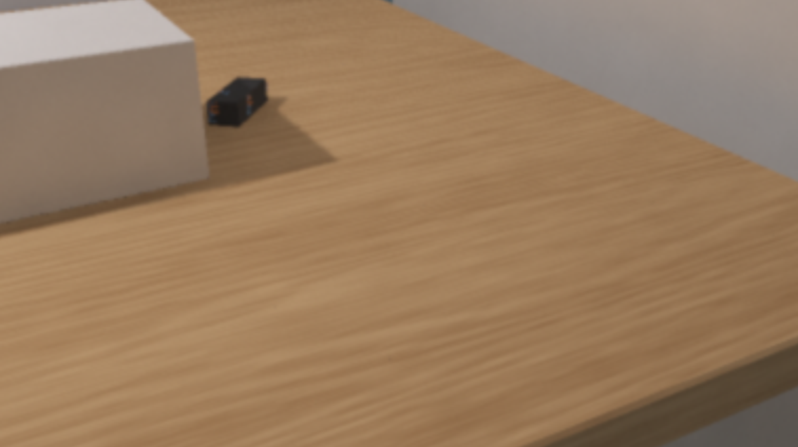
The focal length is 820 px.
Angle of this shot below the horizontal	28 deg
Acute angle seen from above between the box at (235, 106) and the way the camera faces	12 deg
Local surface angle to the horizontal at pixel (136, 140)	90 deg
